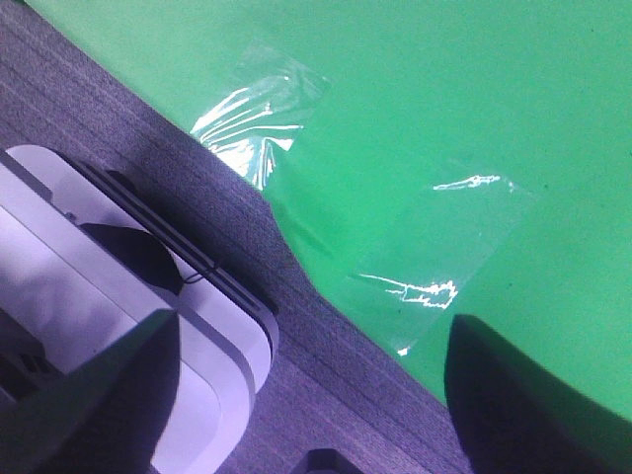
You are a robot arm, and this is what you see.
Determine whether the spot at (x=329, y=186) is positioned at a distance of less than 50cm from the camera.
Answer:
yep
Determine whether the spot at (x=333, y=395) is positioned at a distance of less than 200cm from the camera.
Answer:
yep
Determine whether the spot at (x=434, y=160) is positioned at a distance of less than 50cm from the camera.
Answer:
yep
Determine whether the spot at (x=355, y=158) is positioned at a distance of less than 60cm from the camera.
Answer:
yep
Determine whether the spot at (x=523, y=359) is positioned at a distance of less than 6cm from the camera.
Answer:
nope
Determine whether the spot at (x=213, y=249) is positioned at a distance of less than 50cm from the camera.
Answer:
nope
